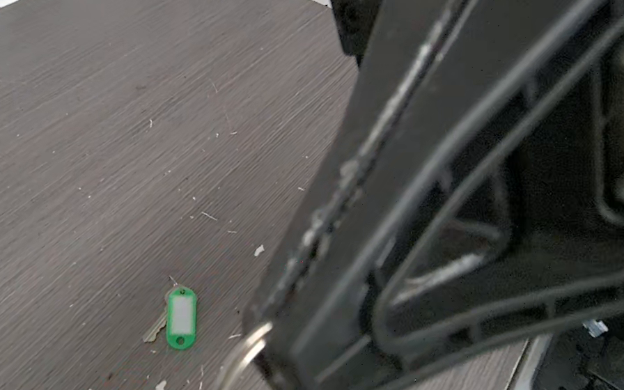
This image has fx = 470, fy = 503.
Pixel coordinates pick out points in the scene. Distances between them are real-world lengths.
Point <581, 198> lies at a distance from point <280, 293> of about 5.8 cm.
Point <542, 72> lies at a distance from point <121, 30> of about 62.4 cm.
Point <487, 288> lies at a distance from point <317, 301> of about 3.5 cm.
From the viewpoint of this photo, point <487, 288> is 8.1 cm away.
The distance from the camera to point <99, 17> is 60.9 cm.
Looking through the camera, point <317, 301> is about 5.9 cm away.
